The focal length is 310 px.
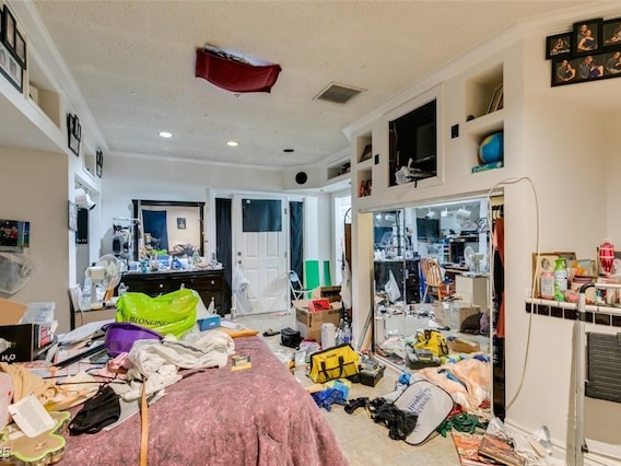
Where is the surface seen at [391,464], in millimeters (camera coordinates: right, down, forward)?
(478, 1369, 1856)

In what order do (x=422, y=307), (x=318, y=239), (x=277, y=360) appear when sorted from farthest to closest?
(x=318, y=239) → (x=422, y=307) → (x=277, y=360)

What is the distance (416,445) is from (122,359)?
1830mm

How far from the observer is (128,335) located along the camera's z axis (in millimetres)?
1602

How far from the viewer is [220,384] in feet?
4.28

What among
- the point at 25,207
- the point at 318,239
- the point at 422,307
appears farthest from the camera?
the point at 318,239

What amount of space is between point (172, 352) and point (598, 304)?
7.60ft

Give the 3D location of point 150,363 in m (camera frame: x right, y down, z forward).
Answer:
(-0.71, 0.57, 1.33)

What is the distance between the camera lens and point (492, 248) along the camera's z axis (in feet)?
7.23

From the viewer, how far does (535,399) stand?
6.51ft

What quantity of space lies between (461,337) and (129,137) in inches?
172

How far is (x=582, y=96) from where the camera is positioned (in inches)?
80.8

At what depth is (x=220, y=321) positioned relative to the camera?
2.14 m

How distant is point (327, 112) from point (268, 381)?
267 centimetres

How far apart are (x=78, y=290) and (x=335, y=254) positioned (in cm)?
422

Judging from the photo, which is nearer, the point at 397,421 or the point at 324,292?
the point at 397,421

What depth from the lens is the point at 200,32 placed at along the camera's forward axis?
1897 mm

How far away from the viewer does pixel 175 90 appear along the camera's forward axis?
8.55 ft

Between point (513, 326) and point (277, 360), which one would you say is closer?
point (277, 360)

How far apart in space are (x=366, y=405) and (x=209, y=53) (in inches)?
112

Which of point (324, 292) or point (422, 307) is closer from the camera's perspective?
point (422, 307)

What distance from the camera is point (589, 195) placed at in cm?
225

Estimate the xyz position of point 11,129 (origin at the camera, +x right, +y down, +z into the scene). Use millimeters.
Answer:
(-1999, -690, 1991)
